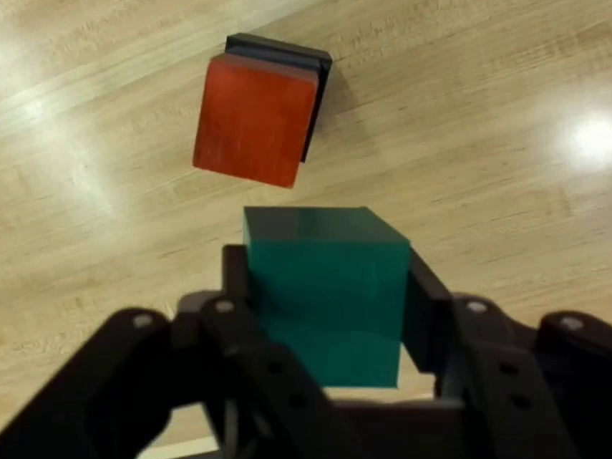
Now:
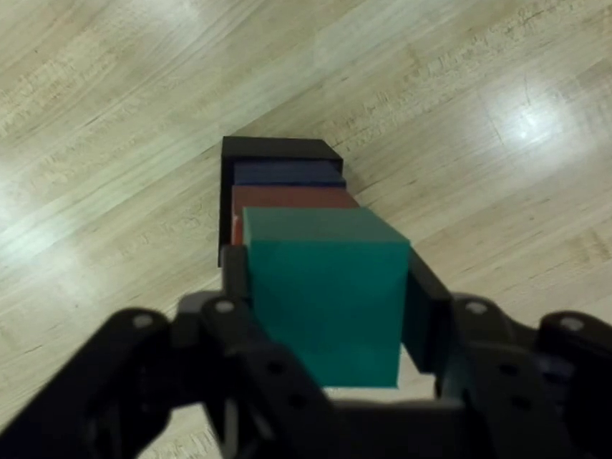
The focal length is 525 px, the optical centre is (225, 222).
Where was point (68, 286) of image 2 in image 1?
[82, 147]
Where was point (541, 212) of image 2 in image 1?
[515, 159]
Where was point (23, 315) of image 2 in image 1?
[41, 165]
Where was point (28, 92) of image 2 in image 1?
out of view
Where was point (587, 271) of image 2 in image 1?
[546, 223]
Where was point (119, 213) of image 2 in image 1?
[137, 87]
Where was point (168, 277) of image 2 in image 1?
[169, 155]
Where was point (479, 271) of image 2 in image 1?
[447, 204]
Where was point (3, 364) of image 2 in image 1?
[17, 206]
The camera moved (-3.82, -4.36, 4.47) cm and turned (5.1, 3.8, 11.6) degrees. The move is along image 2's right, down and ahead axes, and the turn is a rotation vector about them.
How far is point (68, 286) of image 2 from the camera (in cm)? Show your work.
Same point in image 1: (82, 147)
Lens distortion: small
With the camera's turn undone = (82, 147) rotated by (-5.1, -3.8, -11.6) degrees = (37, 227)
Shift in y = 227 - 286 = -59 px
Pixels from centre = 227 - 222 = 5 px
Depth = (focal length × move down - pixels from centre × move ahead) / shift = (525 × (-4.36) - 5 × 4.47) / (-59) = (-2289 - 22.35) / (-59) = -2311.35 / (-59) = 39.2 cm
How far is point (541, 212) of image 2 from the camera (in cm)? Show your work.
Same point in image 1: (515, 159)
Lens distortion: small
With the camera's turn undone = (515, 159) rotated by (-5.1, -3.8, -11.6) degrees = (455, 156)
Shift in x = 455 - 541 = -86 px
Pixels from centre = 455 - 225 = 230 px
Depth = (focal length × move right - pixels from centre × move ahead) / shift = (525 × (-3.82) - 230 × 4.47) / (-86) = (-2005.5 - 1028.1) / (-86) = -3033.6 / (-86) = 35.3 cm
